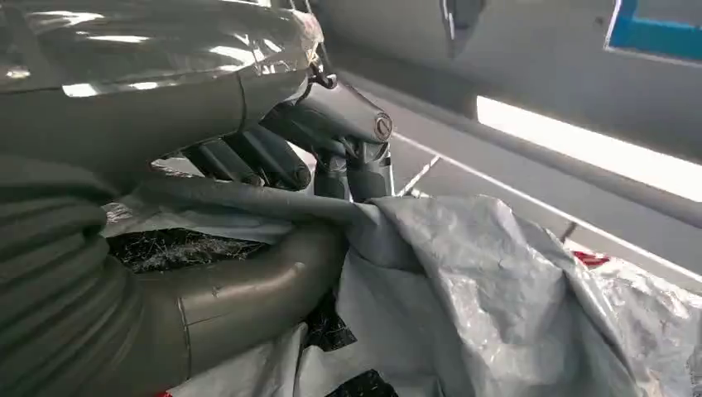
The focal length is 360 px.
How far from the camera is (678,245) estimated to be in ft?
5.933

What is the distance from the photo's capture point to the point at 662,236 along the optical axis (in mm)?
1851

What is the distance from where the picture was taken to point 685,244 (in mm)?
1798

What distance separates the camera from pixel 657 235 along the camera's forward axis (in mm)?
1864
